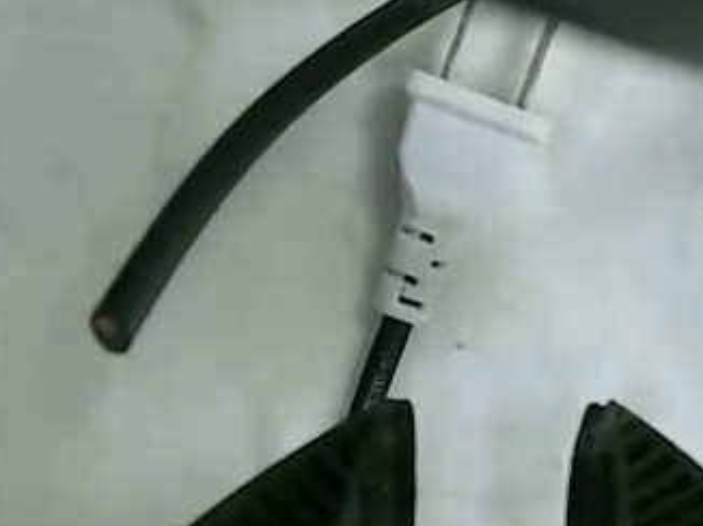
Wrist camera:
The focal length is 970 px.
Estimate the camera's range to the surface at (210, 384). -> approximately 170 millimeters
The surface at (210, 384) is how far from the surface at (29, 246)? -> approximately 38 millimeters
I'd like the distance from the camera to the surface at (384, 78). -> approximately 159 millimeters
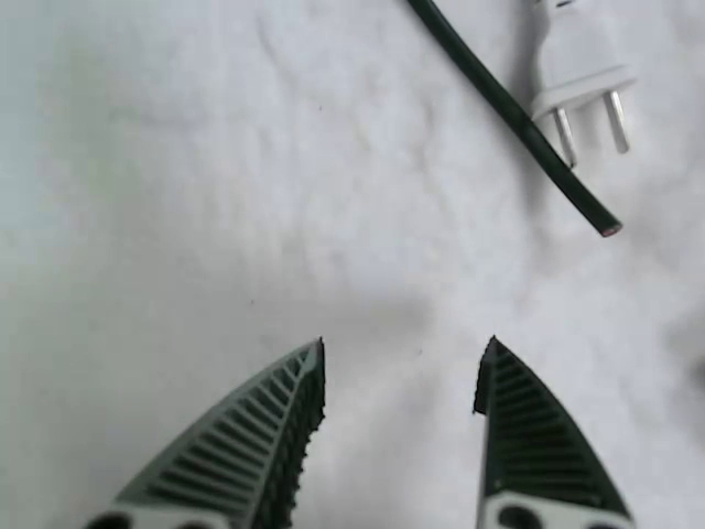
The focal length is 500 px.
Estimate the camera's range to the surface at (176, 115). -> approximately 147 millimeters
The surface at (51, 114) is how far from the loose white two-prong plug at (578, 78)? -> approximately 151 millimeters
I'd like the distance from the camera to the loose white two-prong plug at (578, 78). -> approximately 118 millimeters
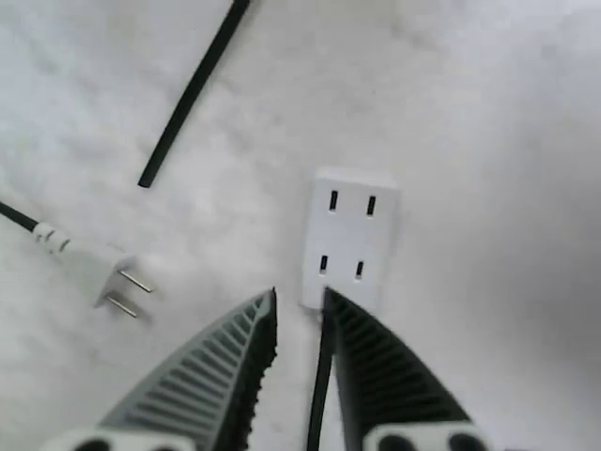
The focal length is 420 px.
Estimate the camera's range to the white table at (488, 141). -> approximately 141 millimeters
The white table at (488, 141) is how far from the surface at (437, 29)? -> approximately 40 millimeters
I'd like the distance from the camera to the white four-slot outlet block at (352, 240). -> approximately 155 millimeters
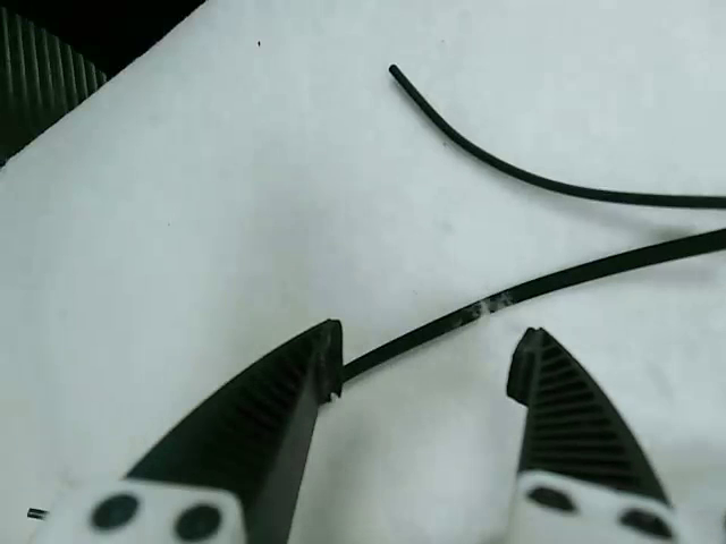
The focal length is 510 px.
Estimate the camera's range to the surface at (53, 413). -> approximately 260 millimeters
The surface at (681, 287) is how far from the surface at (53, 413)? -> approximately 283 millimeters
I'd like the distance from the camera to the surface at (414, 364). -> approximately 176 millimeters
